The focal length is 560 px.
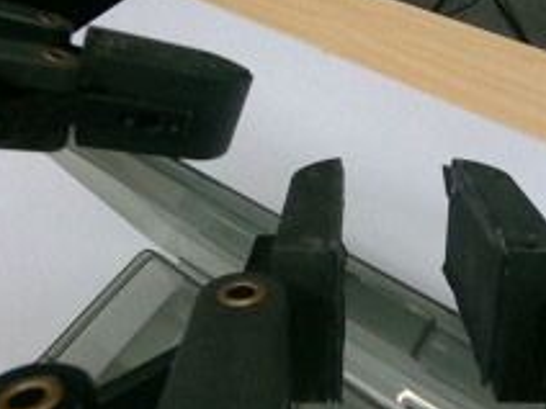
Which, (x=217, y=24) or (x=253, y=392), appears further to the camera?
(x=217, y=24)

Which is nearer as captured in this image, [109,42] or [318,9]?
[109,42]

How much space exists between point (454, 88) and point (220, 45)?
0.18 meters

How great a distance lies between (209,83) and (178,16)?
0.37m

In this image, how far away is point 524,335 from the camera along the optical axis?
0.07 metres

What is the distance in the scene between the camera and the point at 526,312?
0.225ft

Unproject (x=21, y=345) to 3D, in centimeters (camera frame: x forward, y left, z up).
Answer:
(32.2, 13.1, -7.4)

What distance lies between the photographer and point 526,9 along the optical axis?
130.9 cm

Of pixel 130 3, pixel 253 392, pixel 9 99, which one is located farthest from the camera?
pixel 130 3

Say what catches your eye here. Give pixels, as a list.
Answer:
- open lid (194,212)

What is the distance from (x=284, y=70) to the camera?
0.41m

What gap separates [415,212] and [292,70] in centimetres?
15.2

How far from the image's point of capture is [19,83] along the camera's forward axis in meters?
0.11

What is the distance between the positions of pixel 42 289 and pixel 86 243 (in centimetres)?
3.4

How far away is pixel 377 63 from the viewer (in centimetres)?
42.0

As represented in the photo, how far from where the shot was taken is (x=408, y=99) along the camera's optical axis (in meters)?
0.36

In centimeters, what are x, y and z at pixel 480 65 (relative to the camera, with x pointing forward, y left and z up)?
(39.5, -15.4, 10.3)

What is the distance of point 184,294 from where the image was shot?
0.30m
